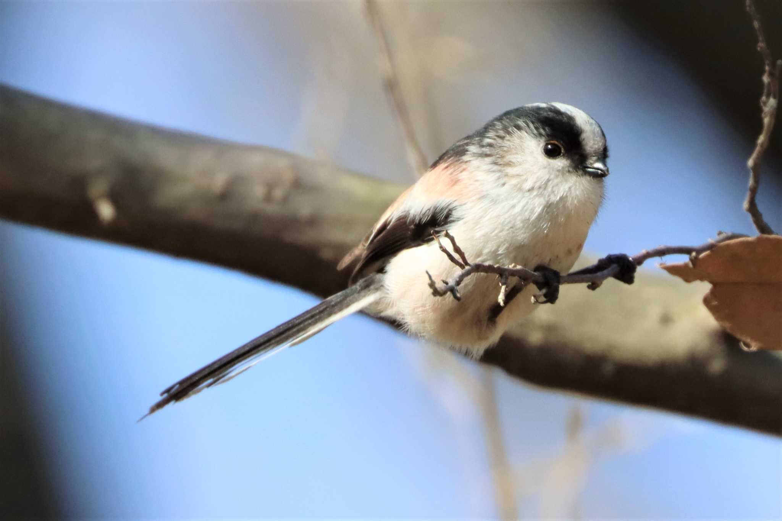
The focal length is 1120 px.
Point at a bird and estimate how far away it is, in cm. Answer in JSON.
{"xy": [485, 215], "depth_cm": 27.3}
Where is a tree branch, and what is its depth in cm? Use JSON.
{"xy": [572, 278], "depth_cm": 23.2}
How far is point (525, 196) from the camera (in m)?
0.272
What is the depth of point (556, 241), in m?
0.266
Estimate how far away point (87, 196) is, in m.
0.333
